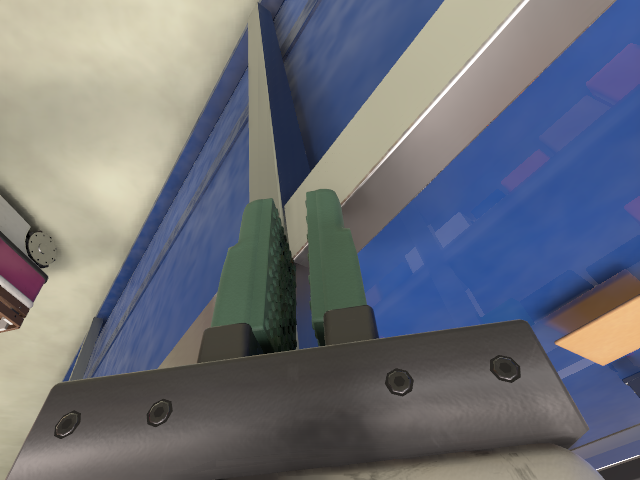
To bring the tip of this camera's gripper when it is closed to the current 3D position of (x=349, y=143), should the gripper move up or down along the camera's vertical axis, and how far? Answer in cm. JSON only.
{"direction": "up", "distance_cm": 4.8}

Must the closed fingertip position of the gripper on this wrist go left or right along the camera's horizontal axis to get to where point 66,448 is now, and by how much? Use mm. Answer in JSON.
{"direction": "left", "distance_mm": 37}

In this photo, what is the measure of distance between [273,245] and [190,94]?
0.938 m

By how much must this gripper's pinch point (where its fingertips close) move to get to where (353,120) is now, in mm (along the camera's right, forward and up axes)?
(25, 54, 61)

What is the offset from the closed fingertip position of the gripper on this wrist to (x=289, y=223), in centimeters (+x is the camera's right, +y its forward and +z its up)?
(-1.0, 7.2, 0.7)

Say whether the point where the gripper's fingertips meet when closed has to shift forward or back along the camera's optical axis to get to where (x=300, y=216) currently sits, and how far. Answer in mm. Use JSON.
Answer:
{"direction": "forward", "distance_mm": 64}

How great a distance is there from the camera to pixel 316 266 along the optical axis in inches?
3.62

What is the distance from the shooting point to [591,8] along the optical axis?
122 mm

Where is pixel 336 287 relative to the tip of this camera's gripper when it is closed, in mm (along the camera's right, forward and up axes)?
(11, -47, -14)

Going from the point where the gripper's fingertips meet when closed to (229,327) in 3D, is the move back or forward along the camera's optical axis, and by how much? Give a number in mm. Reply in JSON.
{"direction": "back", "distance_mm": 51}

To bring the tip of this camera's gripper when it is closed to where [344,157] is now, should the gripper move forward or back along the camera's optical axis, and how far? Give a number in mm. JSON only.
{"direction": "forward", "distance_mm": 47}

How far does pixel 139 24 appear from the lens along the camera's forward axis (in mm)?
785

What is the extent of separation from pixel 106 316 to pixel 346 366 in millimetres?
1566

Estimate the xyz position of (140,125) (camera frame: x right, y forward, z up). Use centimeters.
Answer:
(-48.4, 93.5, 30.8)

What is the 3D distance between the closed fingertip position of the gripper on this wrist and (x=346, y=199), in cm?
4.1

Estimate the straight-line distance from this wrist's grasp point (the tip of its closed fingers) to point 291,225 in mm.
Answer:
70

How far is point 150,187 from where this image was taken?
1.065 m

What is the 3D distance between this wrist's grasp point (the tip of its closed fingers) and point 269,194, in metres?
0.116

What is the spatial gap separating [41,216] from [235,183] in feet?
3.018

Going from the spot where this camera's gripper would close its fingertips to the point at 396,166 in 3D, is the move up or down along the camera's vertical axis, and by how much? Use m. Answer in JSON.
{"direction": "up", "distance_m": 0.030}
